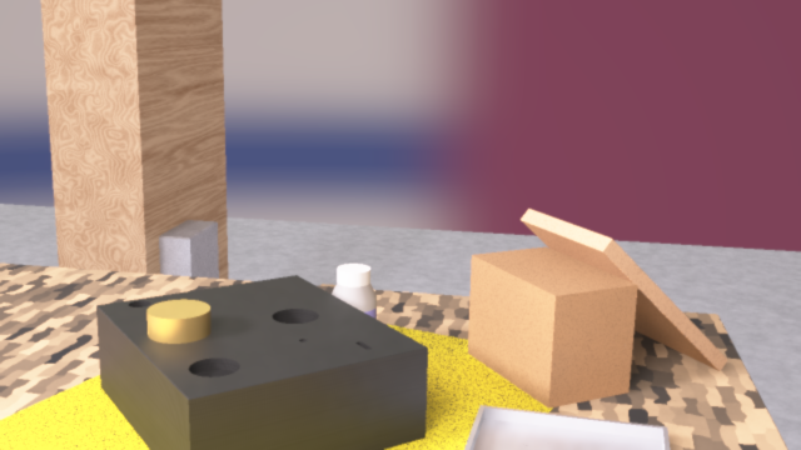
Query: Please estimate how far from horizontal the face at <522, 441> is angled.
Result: 0°
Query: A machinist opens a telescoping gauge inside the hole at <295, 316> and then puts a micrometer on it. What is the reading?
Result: 3.8cm
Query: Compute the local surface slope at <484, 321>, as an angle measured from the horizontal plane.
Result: 90°
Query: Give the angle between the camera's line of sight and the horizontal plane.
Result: 13°
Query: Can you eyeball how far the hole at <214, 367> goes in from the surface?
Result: 0.9cm
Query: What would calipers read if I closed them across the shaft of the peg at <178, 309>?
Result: 4.7cm
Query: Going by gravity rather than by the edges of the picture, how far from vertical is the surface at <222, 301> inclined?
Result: 90°
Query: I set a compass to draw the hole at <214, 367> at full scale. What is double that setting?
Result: 3.5cm
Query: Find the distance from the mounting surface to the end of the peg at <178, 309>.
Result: 1.9cm
